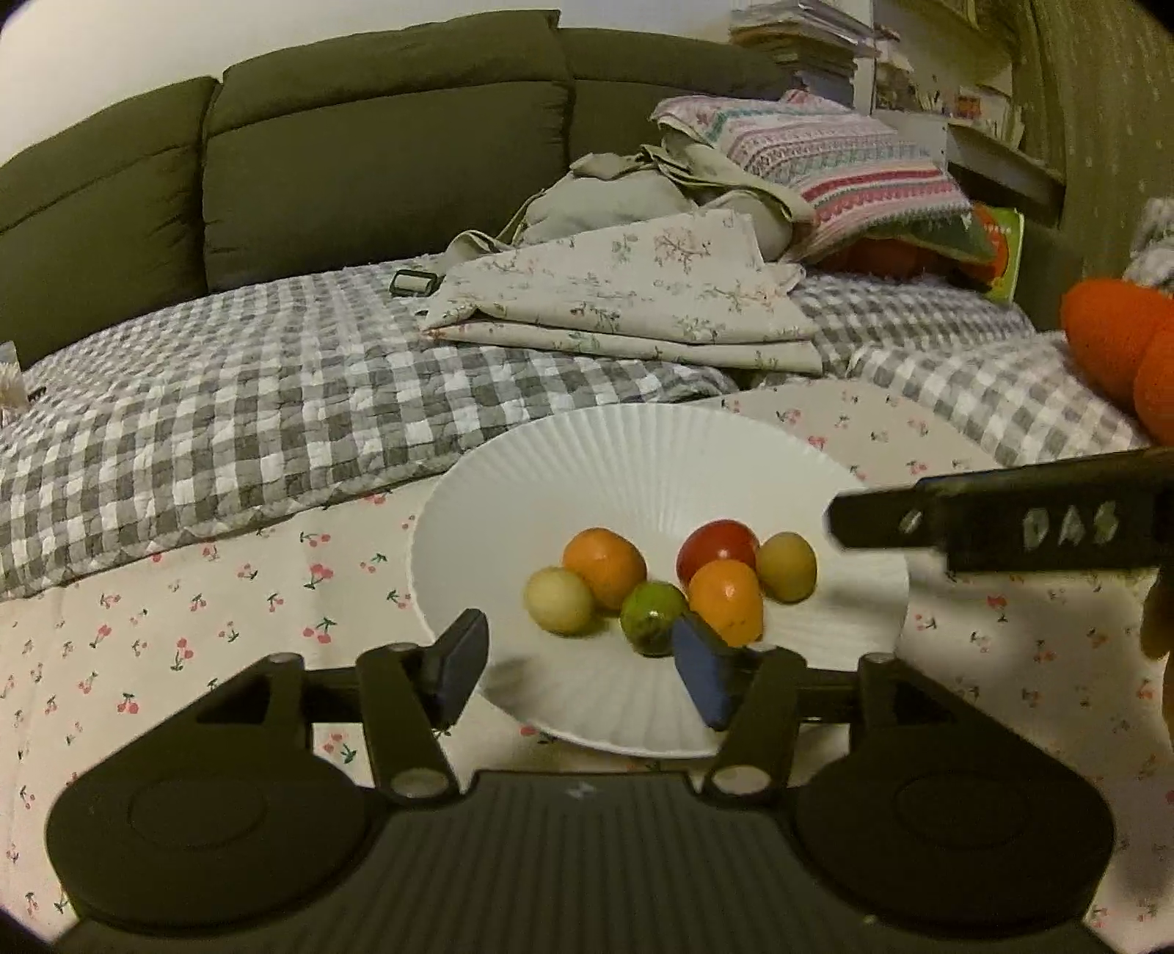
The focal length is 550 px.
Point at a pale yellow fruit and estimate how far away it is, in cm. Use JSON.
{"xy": [560, 600], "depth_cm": 20.8}
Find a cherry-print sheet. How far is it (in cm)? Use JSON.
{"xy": [221, 617], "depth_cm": 23.2}
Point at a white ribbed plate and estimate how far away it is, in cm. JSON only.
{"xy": [646, 470], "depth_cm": 29.4}
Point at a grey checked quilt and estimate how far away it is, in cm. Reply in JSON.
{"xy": [243, 412], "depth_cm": 30.0}
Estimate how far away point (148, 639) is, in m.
0.215
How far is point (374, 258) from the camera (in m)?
0.685
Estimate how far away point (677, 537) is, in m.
0.273
